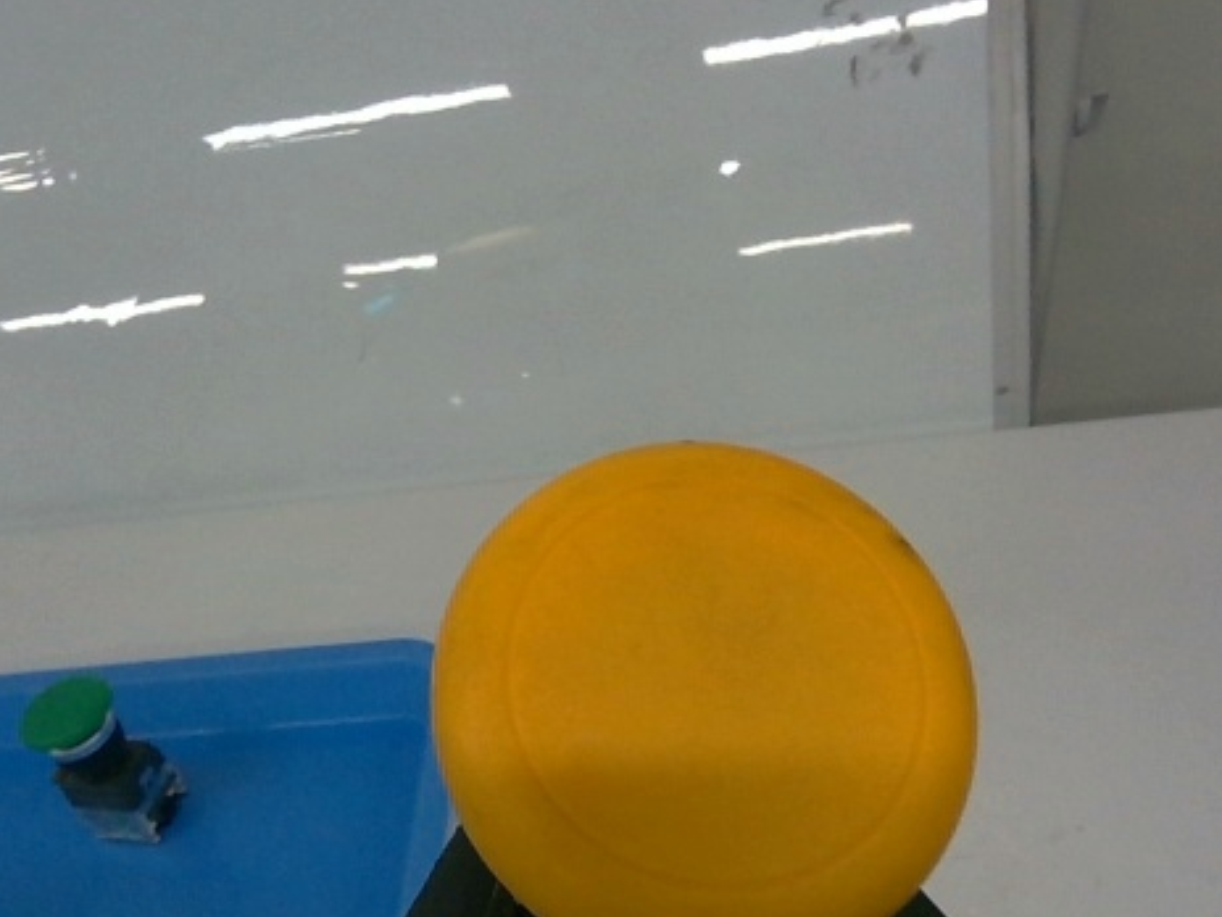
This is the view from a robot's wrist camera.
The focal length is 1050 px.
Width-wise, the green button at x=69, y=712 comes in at thirty-seven millimetres.
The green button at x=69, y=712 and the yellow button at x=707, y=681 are four hundred twelve millimetres apart.
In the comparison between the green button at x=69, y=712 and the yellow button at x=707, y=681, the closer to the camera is the yellow button.
